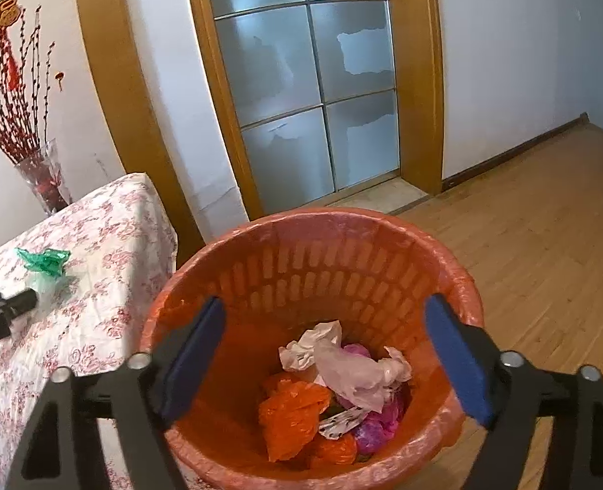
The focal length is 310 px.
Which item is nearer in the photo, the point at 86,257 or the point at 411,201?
the point at 86,257

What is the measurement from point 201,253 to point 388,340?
0.852ft

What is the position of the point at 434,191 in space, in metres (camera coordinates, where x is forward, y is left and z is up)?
(1.561, -0.735, 0.293)

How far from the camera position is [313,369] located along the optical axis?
37.7cm

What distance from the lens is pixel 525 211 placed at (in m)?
1.321

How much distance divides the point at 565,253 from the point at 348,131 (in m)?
1.277

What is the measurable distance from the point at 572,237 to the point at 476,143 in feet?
2.626

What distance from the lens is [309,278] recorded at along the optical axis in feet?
1.237

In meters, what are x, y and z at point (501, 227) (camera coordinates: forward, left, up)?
(1.276, -0.987, 0.069)

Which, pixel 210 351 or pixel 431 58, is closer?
pixel 210 351

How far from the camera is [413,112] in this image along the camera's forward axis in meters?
1.399

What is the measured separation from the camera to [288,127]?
1.365m

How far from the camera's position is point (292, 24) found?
1081 millimetres

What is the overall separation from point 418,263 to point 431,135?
1.349 m

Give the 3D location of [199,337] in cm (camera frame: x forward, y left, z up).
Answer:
(8.9, 3.2, -2.9)

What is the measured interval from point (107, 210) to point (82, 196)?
24.36 inches

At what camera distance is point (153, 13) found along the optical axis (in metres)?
0.647

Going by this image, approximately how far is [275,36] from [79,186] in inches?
39.18

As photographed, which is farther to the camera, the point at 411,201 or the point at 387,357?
the point at 411,201

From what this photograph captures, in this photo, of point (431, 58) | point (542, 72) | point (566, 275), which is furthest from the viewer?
point (542, 72)

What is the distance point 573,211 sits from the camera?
3.992 ft

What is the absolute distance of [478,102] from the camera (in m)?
1.362

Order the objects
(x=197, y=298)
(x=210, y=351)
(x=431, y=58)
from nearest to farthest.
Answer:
(x=210, y=351) < (x=197, y=298) < (x=431, y=58)
